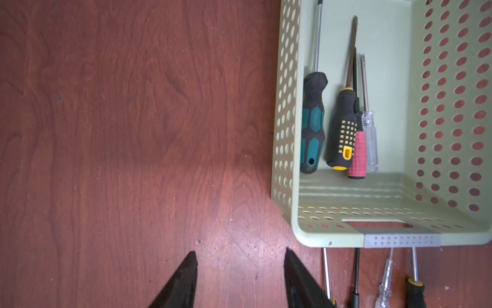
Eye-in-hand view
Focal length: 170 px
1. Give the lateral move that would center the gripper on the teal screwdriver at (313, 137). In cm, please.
7.6 to the right
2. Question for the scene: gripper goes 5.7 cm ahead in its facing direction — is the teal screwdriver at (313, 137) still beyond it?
yes
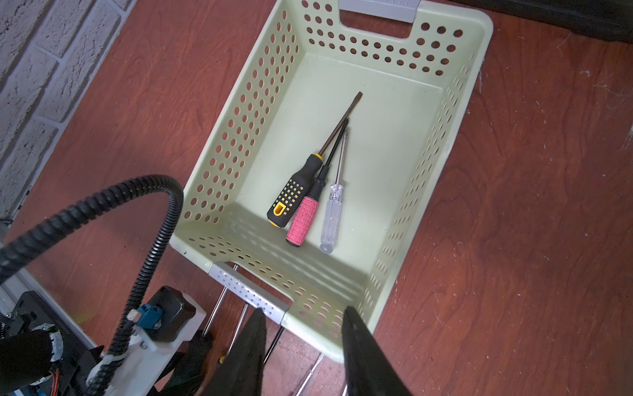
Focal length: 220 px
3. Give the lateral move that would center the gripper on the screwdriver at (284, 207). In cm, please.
2.9 to the left
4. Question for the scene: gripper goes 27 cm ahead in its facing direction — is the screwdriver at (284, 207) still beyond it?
no
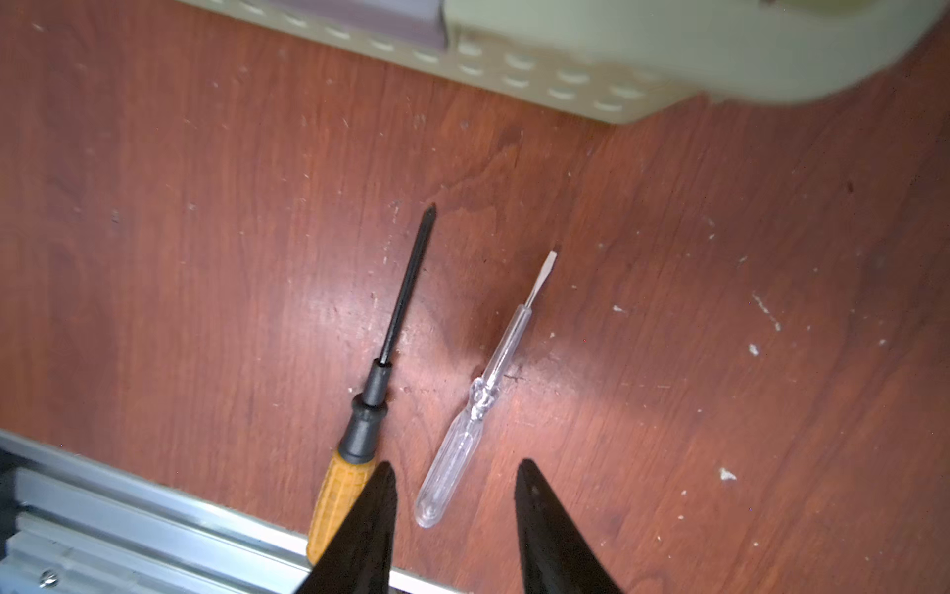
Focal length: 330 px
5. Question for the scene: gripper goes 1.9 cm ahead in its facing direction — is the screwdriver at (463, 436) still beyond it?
yes
